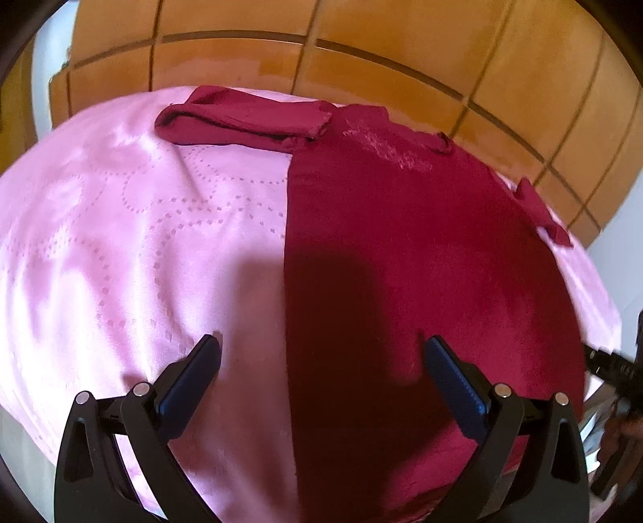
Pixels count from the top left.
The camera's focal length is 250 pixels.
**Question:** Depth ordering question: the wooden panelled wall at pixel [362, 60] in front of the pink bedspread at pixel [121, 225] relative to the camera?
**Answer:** No

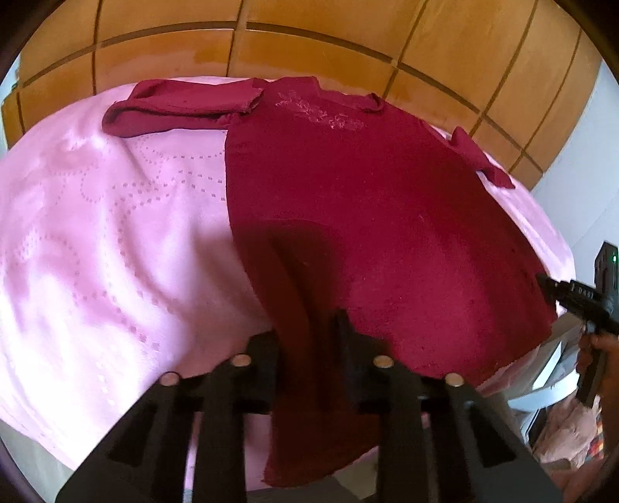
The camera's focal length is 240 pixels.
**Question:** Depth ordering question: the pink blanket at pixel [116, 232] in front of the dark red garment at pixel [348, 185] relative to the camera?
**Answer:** Yes

